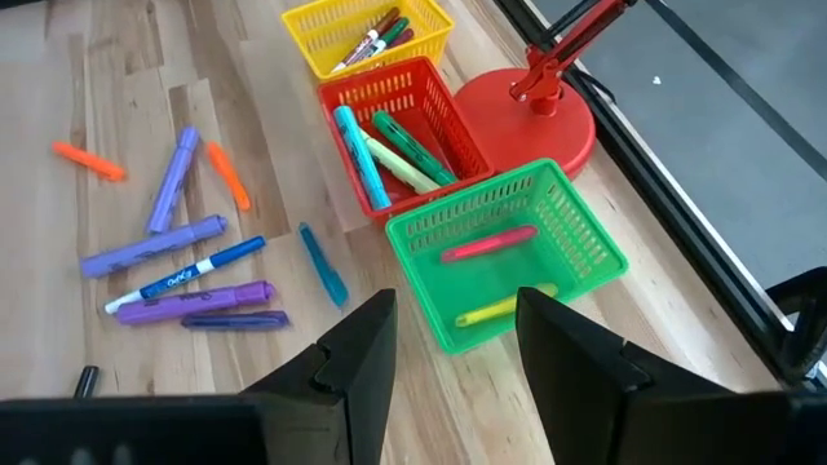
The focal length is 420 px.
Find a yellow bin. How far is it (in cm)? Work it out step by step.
Position in the image: (328, 25)
Edge pixels: (297, 45), (451, 21)
Size in the image = √((451 − 297)² + (45 − 21)²) = 156 px
Real size ≈ 17.4 cm
Distance = focal length × real size / size in the image = 420 × 17.4 / 156 = 46.8 cm
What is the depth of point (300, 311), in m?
0.35
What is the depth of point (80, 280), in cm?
36.1
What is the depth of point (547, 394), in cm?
8.5
